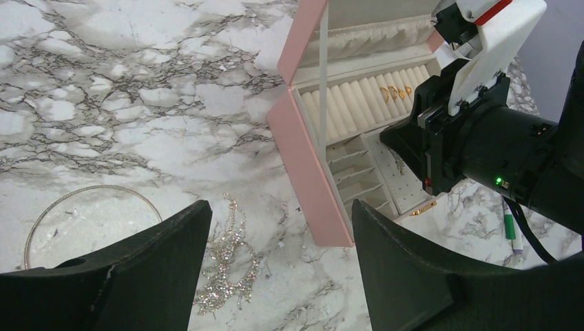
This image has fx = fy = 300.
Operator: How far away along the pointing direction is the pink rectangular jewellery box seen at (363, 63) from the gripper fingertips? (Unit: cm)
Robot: 23.4 centimeters
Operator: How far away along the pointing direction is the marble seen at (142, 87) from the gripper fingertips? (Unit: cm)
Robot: 19.4 centimeters
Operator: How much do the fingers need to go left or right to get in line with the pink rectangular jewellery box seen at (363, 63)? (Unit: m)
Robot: right 0.089 meters
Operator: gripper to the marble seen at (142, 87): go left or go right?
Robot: left
